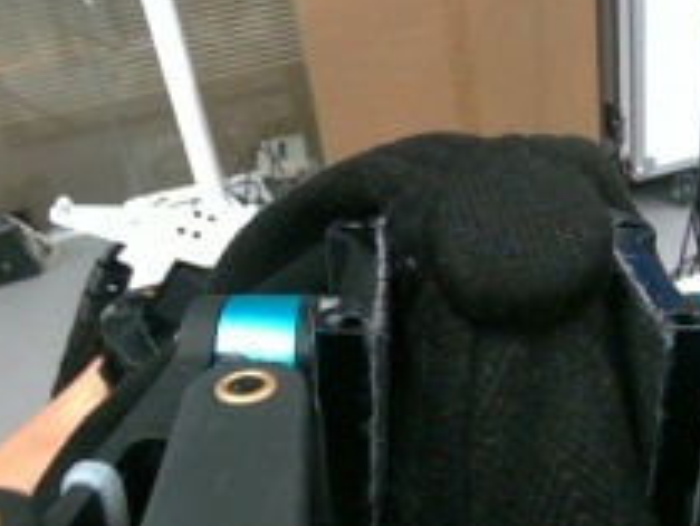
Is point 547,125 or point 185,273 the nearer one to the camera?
point 185,273

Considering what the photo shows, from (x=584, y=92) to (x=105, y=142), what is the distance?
55.24 inches

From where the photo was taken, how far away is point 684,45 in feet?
5.53

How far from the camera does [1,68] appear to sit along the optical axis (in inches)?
82.70

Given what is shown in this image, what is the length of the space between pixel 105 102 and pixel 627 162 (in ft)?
4.93

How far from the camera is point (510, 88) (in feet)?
5.56

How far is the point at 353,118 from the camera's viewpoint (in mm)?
1661

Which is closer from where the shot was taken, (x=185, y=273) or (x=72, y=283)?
(x=185, y=273)

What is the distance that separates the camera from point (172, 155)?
2294 millimetres

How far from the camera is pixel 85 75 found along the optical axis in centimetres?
214.7

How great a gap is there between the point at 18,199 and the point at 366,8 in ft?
4.26

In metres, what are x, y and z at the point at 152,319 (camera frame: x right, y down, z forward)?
(-0.088, 0.025, 0.337)

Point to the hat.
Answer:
[504,212]

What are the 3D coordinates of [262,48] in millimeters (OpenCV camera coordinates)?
(-259, -649, 2197)

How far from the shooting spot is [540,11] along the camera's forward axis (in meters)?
1.64

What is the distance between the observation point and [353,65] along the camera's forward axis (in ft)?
5.29

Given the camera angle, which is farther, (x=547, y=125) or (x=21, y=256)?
(x=21, y=256)

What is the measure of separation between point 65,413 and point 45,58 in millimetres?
2024
